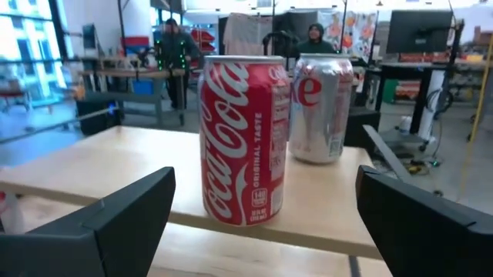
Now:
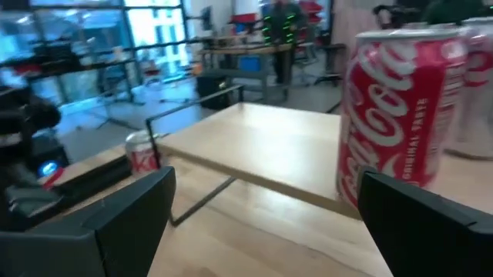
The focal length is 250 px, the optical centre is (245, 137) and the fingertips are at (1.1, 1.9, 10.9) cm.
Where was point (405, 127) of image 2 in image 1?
[248, 139]
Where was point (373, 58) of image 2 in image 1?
[216, 77]
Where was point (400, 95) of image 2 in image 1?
[239, 110]
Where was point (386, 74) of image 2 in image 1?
[226, 91]
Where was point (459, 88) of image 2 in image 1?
[286, 104]
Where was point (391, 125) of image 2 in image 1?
[237, 138]
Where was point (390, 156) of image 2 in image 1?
[241, 167]
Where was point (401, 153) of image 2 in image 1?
[249, 163]
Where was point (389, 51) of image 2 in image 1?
[227, 71]
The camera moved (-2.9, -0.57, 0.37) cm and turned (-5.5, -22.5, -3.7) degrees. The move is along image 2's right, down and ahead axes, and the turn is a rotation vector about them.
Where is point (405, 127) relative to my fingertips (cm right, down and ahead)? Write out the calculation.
In image 1: (248, 139)
Lens distortion: small
Without the rotation = (248, 139) rotated by (5.5, 22.5, 3.7) degrees = (353, 117)
Disparity in x = 353 − 405 = -52 px
Pixels from centre = 353 − 245 = 108 px
Depth = (focal length × move right − pixels from centre × move ahead) ÷ disparity = (250 × (-2.9) − 108 × 0.37) ÷ (-52) = (-725 − 39.96) ÷ (-52) = -764.96 ÷ (-52) = 14.7 cm
Right of the camera = (x − centre x) × depth ÷ focal length = (405 − 245) × 14.7 ÷ 250 = 9.4 cm
Down from the camera = (y − centre y) × depth ÷ focal length = (127 − 137) × 14.7 ÷ 250 = -0.6 cm
Offset = (right, down, depth) − fingertips = (9.4, -0.6, 14.7) − (1.1, 1.9, 10.9) = (8.3, -2.5, 3.8) cm
Is that point where the fingertips would close? no
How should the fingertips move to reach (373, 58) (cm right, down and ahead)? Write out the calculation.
In image 1: (216, 77)
Lens distortion: small
Without the rotation = (216, 77) rotated by (5.5, 22.5, 3.7) degrees = (322, 49)
Disparity in x = 322 − 373 = -51 px
Pixels from centre = 322 − 245 = 77 px
Depth = (focal length × move right − pixels from centre × move ahead) ÷ disparity = (250 × (-2.9) − 77 × 0.37) ÷ (-51) = (-725 − 28.49) ÷ (-51) = -753.49 ÷ (-51) = 14.8 cm
Right of the camera ≈ 7.7 cm
Down from the camera ≈ -4.8 cm
Offset = (right, down, depth) − fingertips = (7.7, -4.8, 14.8) − (1.1, 1.9, 10.9) = (6.6, -6.7, 3.9) cm
Is that point where the fingertips would close? no
